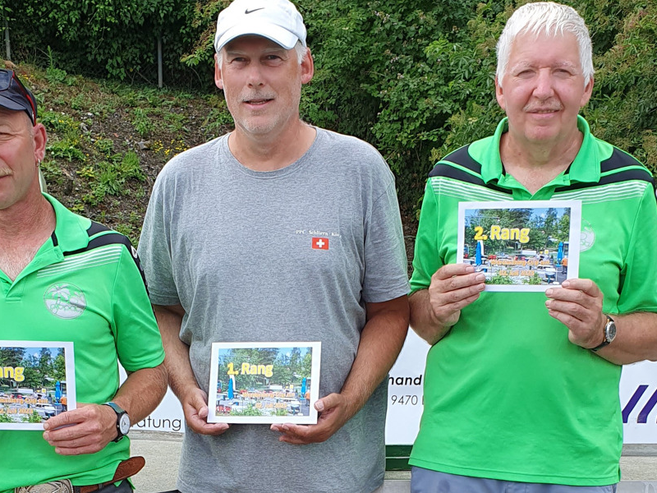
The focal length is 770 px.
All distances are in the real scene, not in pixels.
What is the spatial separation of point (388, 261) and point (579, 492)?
3.17 feet

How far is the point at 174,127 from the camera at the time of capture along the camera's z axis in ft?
49.8

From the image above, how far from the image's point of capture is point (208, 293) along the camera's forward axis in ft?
8.67

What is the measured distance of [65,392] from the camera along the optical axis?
2349 mm

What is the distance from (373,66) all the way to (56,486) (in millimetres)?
11001

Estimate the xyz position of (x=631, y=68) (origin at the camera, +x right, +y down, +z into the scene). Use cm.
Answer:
(322, -189, 826)

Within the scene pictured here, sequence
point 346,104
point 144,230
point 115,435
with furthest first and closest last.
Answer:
point 346,104 → point 144,230 → point 115,435

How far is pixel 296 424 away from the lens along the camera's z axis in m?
2.53

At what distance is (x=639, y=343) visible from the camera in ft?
8.22

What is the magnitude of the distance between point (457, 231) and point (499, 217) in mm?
148

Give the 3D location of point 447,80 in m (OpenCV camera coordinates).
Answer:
(1.72, -2.41, 11.21)

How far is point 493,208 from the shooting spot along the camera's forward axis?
8.13ft

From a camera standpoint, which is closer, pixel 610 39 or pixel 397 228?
pixel 397 228

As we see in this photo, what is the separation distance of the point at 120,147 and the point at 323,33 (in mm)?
4289

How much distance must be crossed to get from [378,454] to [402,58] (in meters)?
9.69

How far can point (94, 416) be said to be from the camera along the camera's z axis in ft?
7.71

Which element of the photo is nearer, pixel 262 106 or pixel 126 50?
pixel 262 106

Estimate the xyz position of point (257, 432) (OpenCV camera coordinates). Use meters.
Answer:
(-0.24, 0.64, 2.62)

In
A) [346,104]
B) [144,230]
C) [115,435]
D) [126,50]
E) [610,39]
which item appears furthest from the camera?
[126,50]

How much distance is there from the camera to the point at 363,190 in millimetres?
2686

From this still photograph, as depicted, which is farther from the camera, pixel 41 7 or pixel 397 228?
pixel 41 7

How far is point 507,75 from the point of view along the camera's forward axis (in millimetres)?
2512

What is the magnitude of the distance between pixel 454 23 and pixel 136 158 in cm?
590
